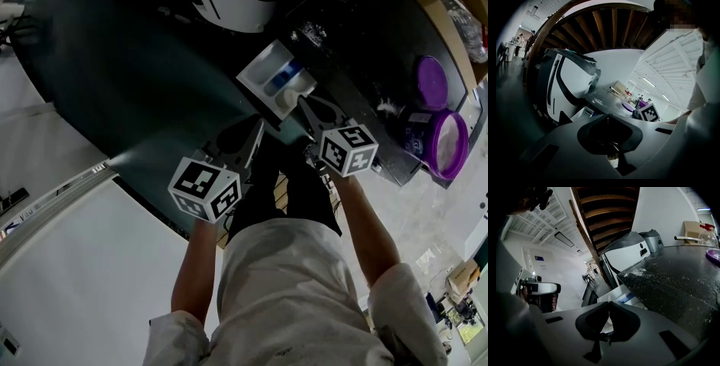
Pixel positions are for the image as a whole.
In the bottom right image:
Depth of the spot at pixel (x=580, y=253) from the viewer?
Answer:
About 11.5 feet
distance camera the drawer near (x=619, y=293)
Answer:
About 0.8 feet
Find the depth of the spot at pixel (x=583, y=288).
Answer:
About 8.0 feet
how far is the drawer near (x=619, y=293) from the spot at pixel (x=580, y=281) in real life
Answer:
About 8.8 feet
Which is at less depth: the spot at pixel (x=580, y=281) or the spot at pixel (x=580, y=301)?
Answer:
The spot at pixel (x=580, y=301)
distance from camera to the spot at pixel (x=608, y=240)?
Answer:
About 4.5 feet
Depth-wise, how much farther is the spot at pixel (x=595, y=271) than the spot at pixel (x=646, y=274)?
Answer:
About 13.2 feet
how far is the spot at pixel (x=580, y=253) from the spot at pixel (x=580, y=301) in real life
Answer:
About 11.1 feet
